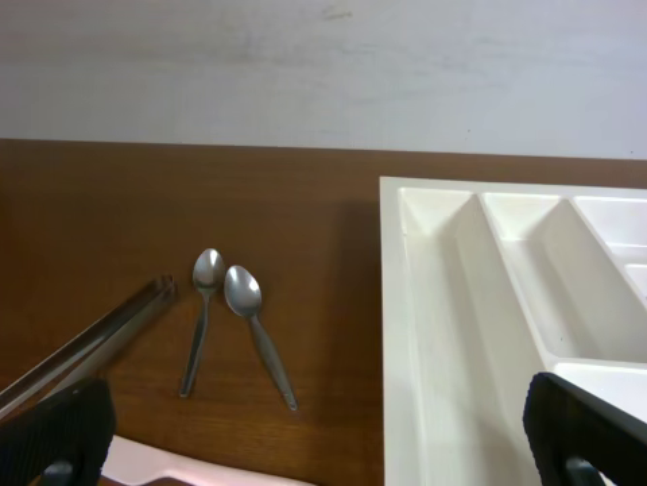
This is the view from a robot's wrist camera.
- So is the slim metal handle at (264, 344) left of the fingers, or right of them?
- Left.
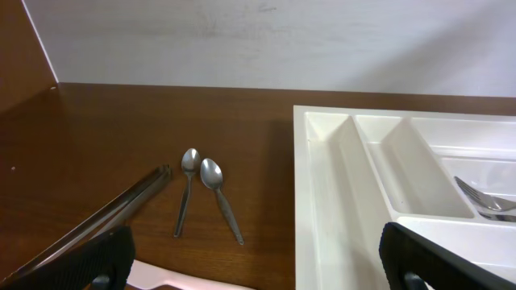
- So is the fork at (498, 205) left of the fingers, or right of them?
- Right.
